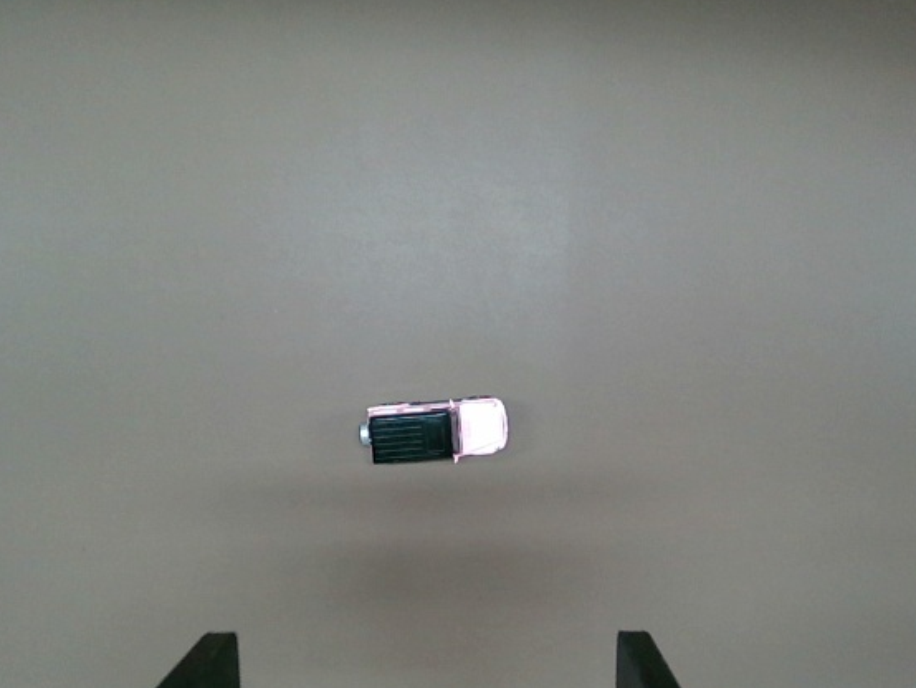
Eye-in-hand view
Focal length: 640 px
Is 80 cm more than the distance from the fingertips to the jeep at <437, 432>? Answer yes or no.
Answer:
Yes.
